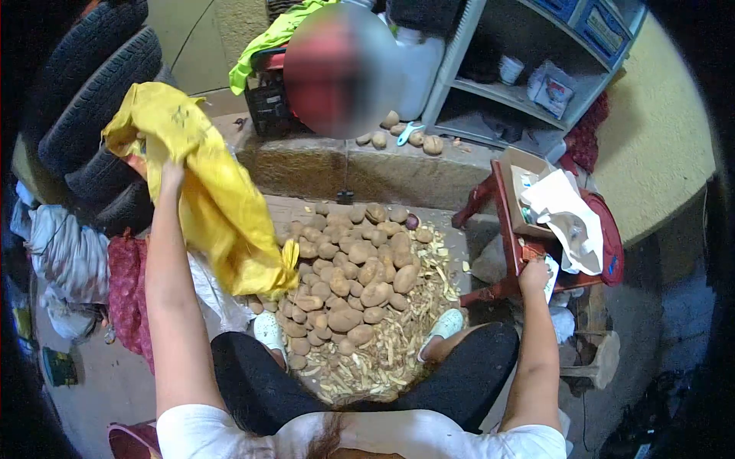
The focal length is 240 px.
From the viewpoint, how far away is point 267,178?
0.856 meters

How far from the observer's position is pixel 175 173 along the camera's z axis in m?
0.327

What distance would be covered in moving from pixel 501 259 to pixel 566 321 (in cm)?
65.0

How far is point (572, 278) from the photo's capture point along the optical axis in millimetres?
623

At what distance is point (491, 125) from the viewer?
2.486 feet

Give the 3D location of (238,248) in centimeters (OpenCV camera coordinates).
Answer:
(-38.8, 4.8, 65.5)

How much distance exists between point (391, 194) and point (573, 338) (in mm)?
1357

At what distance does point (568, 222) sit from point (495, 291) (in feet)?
1.060

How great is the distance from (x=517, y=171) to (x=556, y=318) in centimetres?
87.8

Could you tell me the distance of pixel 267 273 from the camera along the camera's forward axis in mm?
636

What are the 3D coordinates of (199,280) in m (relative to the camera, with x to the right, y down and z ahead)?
(-0.545, 0.156, 0.631)

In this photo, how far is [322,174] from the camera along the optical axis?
85.2cm

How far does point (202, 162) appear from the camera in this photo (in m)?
0.403

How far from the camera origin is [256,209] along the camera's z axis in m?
0.513

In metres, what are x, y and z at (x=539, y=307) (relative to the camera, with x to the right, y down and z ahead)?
(0.367, 0.155, 0.375)

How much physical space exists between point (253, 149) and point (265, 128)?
0.293 ft

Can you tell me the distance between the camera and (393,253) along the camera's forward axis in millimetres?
835
